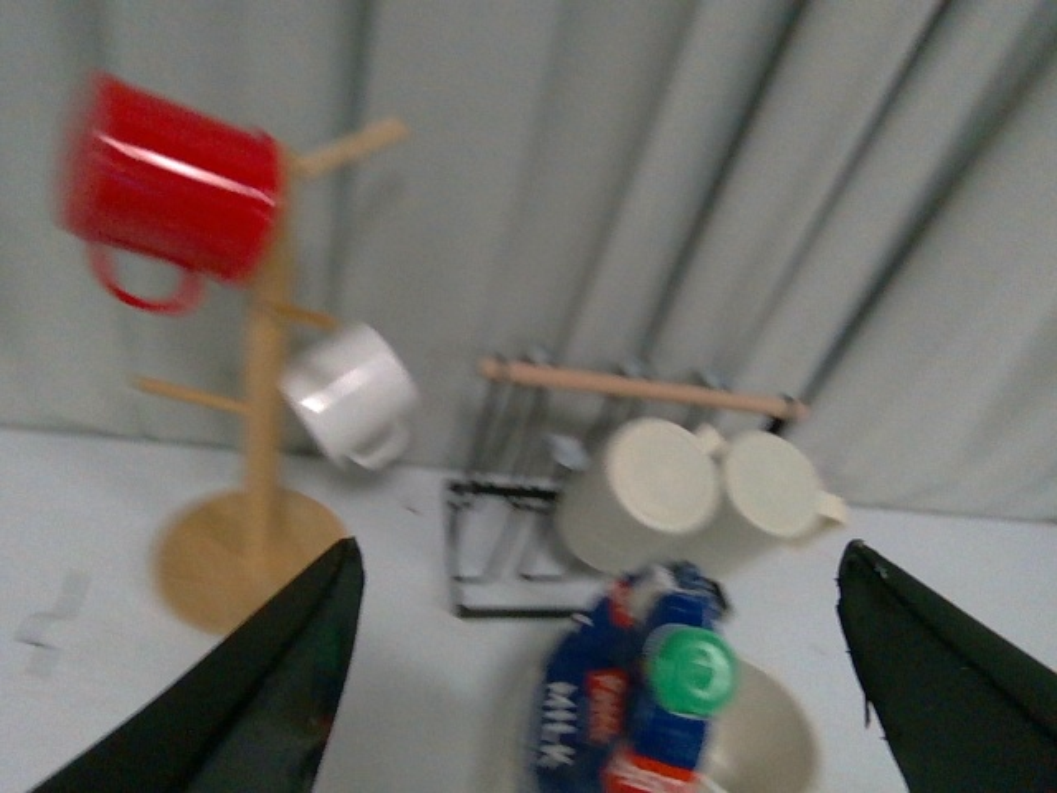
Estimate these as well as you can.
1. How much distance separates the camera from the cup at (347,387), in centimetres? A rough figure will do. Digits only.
39
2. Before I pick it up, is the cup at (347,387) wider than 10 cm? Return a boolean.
False
